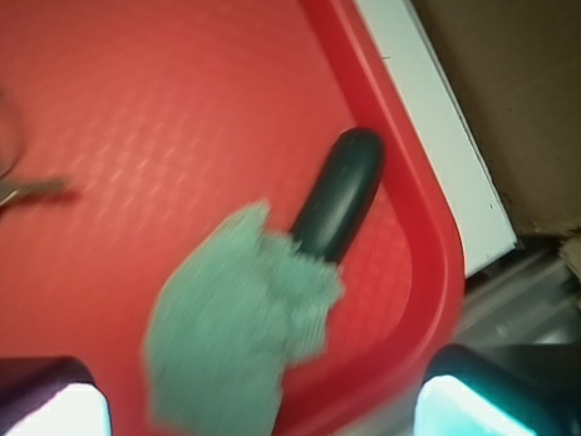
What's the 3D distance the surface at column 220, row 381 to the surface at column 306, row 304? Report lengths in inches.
That's roughly 1.8 in.

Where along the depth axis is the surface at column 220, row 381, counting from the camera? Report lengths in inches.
Its depth is about 6.1 in.

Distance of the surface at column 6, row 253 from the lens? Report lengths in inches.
I'd estimate 5.9 in.

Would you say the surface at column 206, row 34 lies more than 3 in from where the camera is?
Yes.

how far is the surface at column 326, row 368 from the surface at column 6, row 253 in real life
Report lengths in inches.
Somewhere around 5.5 in.

